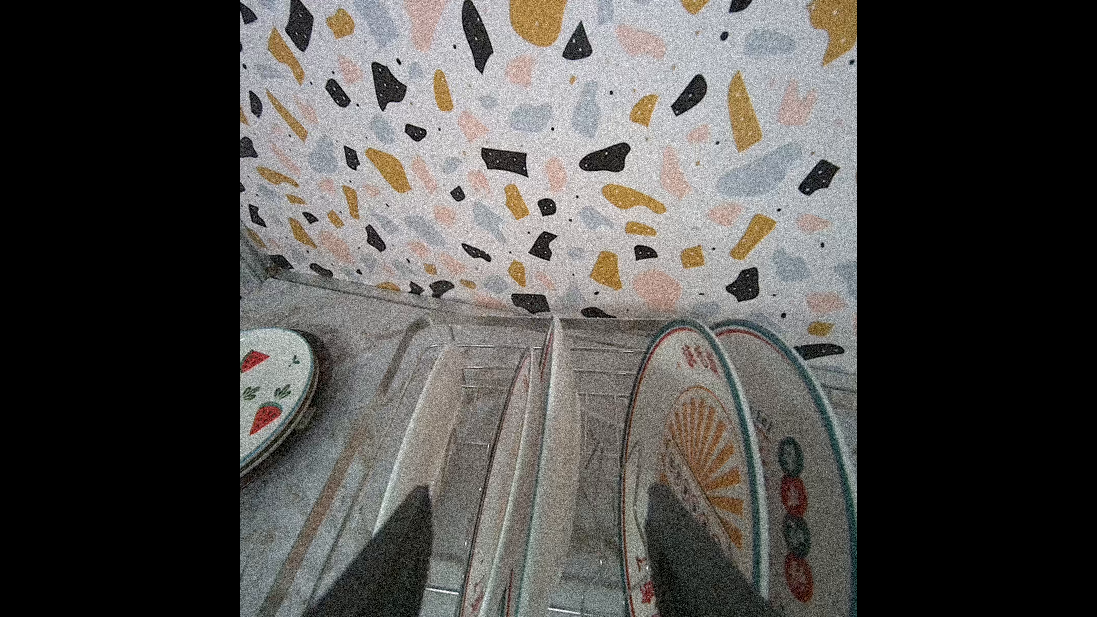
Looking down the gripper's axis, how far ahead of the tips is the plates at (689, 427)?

About 102 mm.

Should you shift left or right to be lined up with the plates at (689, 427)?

Right.

